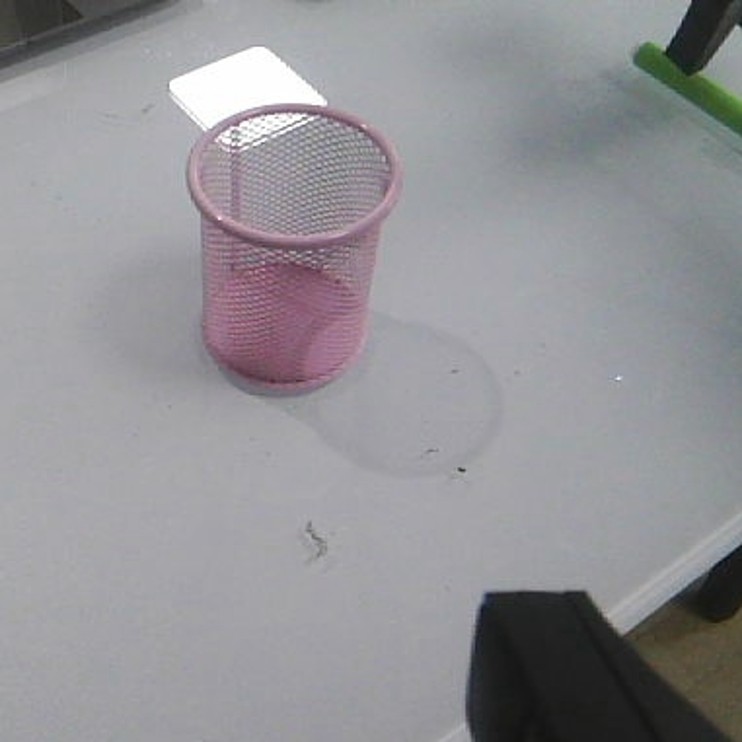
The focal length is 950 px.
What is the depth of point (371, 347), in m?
0.47
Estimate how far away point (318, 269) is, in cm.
38.8
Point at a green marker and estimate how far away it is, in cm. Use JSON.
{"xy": [651, 59], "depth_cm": 59.6}
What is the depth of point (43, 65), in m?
0.61
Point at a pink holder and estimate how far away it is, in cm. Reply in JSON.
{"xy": [296, 184], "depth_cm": 44.6}
